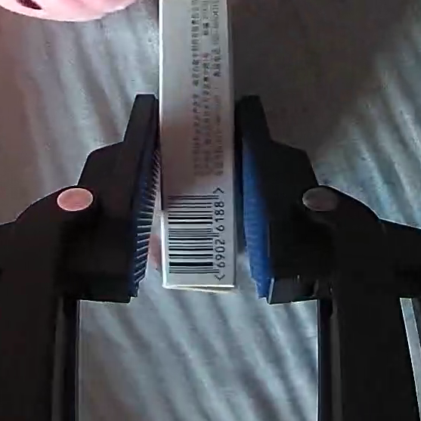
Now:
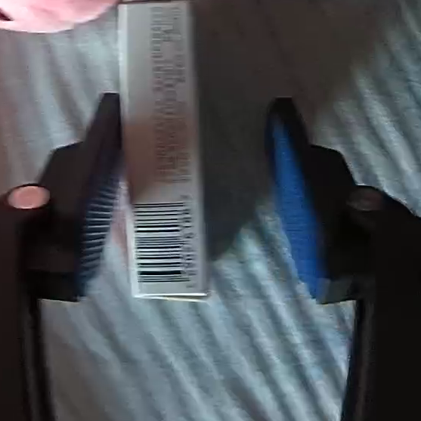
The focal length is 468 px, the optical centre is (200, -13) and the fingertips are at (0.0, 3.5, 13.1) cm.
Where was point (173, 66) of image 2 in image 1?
[210, 59]
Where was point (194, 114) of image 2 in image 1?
[229, 108]
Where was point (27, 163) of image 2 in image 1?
[53, 150]
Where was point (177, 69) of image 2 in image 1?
[214, 63]
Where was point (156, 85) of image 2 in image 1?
[193, 78]
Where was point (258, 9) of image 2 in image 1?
[287, 3]
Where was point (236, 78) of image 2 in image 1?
[263, 72]
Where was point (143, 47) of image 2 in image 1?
[181, 40]
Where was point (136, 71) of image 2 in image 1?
[173, 64]
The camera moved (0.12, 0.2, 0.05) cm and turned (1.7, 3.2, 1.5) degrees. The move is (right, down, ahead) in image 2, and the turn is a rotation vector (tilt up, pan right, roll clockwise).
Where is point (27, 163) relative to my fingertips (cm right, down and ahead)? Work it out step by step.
Match in image 1: (53, 150)
Lens distortion: too large to triangulate
Depth ~ 13.0 cm
Right of the camera ~ -5.3 cm
Down from the camera ~ 5.4 cm
From the fingertips = (right, down, depth) - fingertips = (-5.3, 5.4, 13.0) - (0.0, 3.5, 13.1) = (-5.3, 1.9, -0.1) cm
If I closed now, would that point be between the fingertips? no
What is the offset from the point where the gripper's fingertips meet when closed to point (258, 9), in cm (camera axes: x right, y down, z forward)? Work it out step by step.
Match in image 1: (287, 3)
Lens distortion: small
With the camera's turn undone = (287, 3) rotated by (-1.7, -3.2, -1.5) degrees = (261, 15)
Parallax in y = 15 - 9 = 6 px, too small to triangulate
Depth ~ 15.1 cm
Right of the camera = (x - centre x) * depth / focal length = (258 - 200) * 15.1 / 468 = 1.9 cm
Down from the camera = (y - centre y) * depth / focal length = (9 - (-13)) * 15.1 / 468 = 0.7 cm
From the fingertips = (right, down, depth) - fingertips = (1.9, 0.7, 15.1) - (0.0, 3.5, 13.1) = (1.9, -2.8, 2.0) cm
If I closed now, would that point be between the fingertips? no
